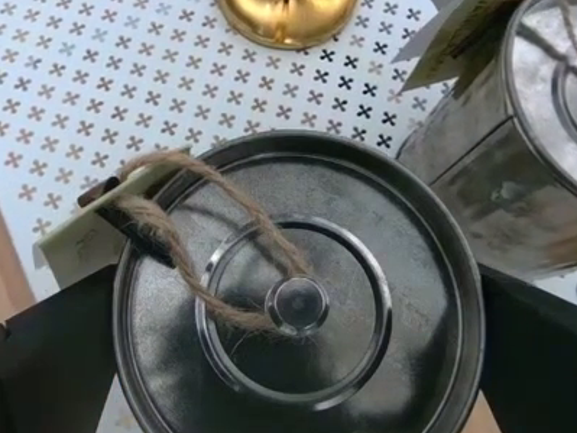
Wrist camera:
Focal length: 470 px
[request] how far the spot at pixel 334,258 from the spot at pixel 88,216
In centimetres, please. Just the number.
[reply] 5.0
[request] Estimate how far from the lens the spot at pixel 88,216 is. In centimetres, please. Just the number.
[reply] 9.0
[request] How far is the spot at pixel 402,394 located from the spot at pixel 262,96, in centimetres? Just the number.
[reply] 14.9
